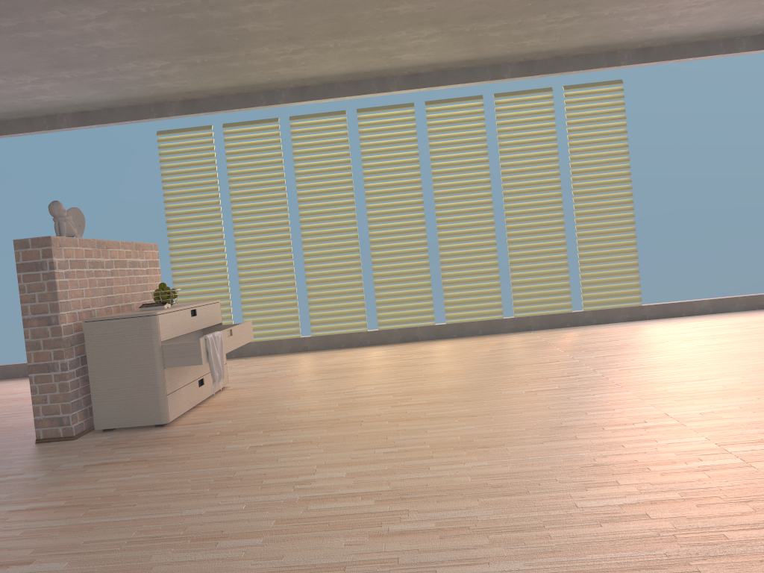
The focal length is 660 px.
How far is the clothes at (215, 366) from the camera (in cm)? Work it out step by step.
Endpoints: (211, 332), (220, 389)
Physical size ≈ 32.6 cm
Apparent size = sqrt((220 - 211)^2 + (389 - 332)^2) = 58 px
Distance = focal length * physical size / apparent size = 660 * 32.6 / 58 = 371.0 cm
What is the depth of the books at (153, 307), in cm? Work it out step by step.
Endpoints: (139, 307), (171, 305)
Physical size ≈ 19.3 cm
Apparent size = sqrt((171 - 139)^2 + (307 - 305)^2) = 32 px
Distance = focal length * physical size / apparent size = 660 * 19.3 / 32 = 398.1 cm
